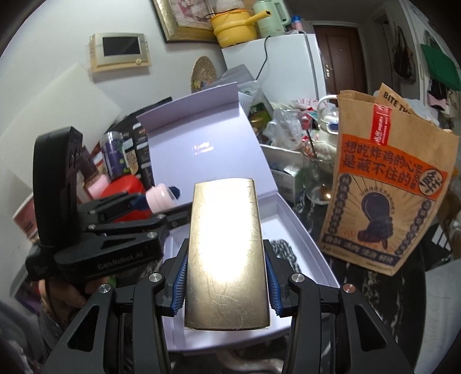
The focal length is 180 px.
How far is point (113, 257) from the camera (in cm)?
9.1
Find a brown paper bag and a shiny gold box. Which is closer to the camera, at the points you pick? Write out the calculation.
Brown paper bag: at (378, 173), depth ≈ 13.3 cm
Shiny gold box: at (226, 286), depth ≈ 8.5 cm
Compare the depths: 8.5 < 13.3
Closer: shiny gold box
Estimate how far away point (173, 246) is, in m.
0.316
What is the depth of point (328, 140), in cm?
33.3
